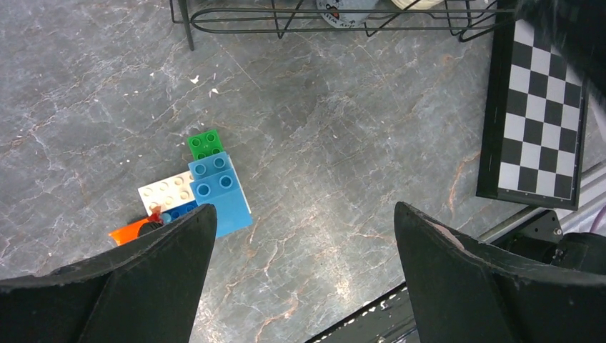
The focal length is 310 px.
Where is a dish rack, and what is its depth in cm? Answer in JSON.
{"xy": [464, 17], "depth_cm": 45.0}
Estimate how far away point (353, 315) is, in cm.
41.2
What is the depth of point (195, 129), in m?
0.358
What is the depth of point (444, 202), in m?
0.449
